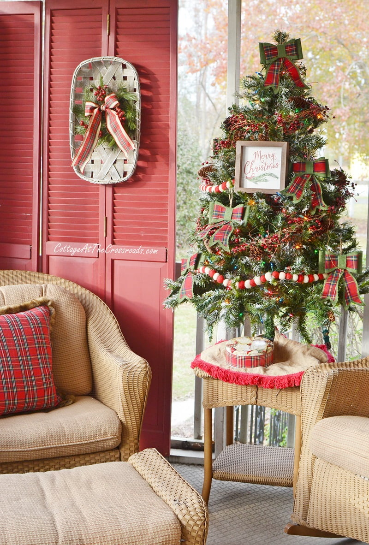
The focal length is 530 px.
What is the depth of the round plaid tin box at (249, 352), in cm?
207.0
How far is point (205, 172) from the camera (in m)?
2.256
